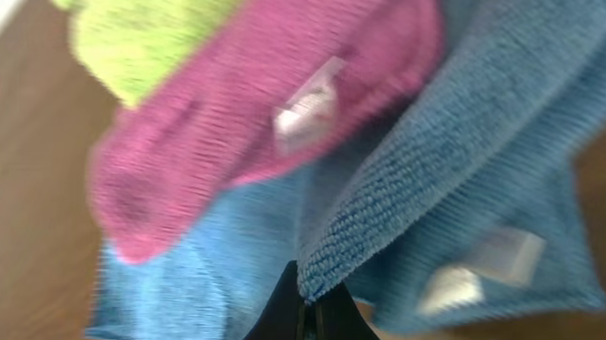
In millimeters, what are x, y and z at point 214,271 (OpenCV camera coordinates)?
(-37, 43, 138)

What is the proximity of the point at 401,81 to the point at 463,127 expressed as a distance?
0.027 m

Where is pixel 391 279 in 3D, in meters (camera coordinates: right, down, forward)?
(0.030, 0.036, 0.108)

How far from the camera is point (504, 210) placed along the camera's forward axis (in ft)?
0.319

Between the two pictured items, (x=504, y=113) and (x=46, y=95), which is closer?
(x=504, y=113)

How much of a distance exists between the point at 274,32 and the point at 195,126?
44 millimetres

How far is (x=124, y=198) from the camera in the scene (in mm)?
128

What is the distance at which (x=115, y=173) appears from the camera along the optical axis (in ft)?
0.416

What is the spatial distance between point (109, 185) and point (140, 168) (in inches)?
0.60

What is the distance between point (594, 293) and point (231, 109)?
0.123 m

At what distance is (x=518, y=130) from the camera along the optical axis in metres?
0.092

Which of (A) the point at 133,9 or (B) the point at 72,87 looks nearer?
(A) the point at 133,9

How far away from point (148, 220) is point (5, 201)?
19.7 cm

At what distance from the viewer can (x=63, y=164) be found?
0.216 metres

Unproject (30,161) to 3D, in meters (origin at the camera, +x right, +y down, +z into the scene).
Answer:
(-0.197, -0.007, 0.234)

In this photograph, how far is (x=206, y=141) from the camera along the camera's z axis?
119 mm

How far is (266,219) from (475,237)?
0.074 m

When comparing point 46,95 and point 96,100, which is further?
point 46,95

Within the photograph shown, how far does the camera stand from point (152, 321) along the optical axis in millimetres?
154

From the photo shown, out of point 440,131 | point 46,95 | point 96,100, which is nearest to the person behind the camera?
point 440,131

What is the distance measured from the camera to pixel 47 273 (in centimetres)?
20.6

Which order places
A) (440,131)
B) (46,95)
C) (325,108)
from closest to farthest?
(440,131)
(325,108)
(46,95)

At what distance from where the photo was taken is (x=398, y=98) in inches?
4.14
